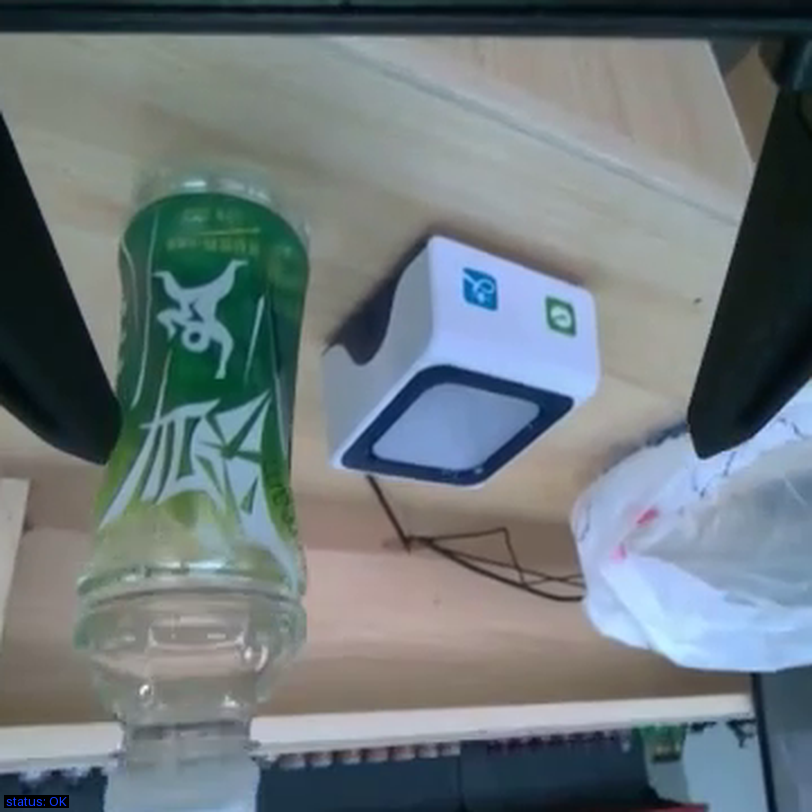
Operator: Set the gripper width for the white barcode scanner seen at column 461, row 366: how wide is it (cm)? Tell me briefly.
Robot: Best guess: 13.4 cm.
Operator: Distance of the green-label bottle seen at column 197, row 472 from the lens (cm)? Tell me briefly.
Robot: About 21.5 cm.
